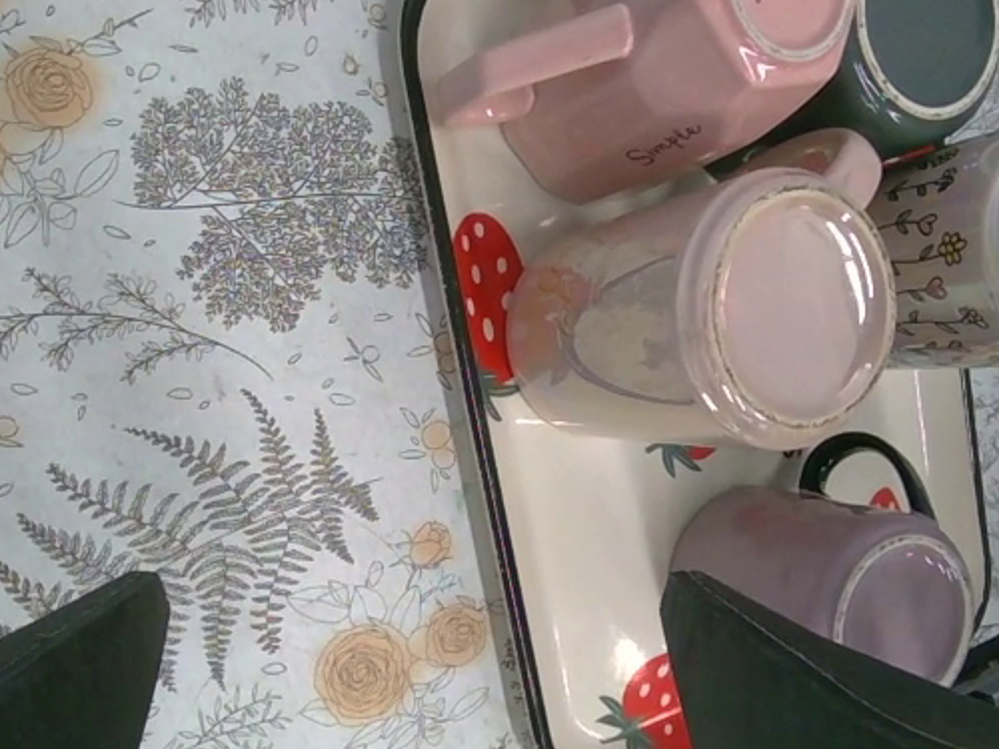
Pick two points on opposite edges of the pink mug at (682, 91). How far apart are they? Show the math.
True size ≈ 12.3 cm
Edge pixels: (436, 91), (816, 91)
Apparent size = 816 − 436 = 380 px
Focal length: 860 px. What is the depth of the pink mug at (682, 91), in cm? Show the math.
Distance = focal length × true size ÷ apparent size = 860 × 12.3 ÷ 380 = 27.8 cm
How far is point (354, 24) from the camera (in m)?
0.32
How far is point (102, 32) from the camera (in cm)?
29.0
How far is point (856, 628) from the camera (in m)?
0.31
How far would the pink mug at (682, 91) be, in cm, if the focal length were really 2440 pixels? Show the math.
Distance = focal length × true size ÷ apparent size = 2440 × 12.3 ÷ 380 = 79.0 cm
